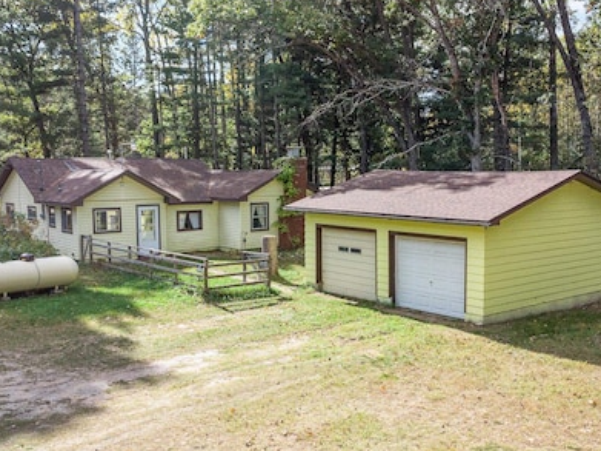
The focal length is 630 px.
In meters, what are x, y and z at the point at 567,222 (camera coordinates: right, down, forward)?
(6.65, -0.08, 15.24)

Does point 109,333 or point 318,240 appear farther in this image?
point 318,240

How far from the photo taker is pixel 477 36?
89.0 feet

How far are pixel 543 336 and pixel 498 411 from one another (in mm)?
4901

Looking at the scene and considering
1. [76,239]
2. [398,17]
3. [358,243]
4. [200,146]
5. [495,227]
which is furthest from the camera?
[200,146]

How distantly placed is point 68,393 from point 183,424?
2.68 m

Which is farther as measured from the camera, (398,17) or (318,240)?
(398,17)

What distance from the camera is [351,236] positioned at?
56.5 feet

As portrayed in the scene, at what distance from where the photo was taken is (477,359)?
36.6 ft

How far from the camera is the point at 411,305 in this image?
51.2 feet

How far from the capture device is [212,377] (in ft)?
34.8

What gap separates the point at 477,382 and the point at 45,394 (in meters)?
6.82

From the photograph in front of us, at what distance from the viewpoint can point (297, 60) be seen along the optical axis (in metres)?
37.4

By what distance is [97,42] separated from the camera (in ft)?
149

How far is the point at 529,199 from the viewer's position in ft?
45.0

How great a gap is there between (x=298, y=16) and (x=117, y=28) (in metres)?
23.5

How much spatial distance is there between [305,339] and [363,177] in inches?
329

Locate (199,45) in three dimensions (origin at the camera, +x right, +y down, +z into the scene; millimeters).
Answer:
(-6335, -11322, 40496)

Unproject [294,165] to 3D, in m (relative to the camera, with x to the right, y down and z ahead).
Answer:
(-0.24, -2.61, 27.65)

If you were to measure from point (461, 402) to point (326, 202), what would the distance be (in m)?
9.73

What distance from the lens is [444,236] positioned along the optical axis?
47.4 feet

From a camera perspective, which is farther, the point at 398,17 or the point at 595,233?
the point at 398,17

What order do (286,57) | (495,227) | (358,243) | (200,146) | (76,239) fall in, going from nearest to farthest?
(495,227), (358,243), (76,239), (286,57), (200,146)
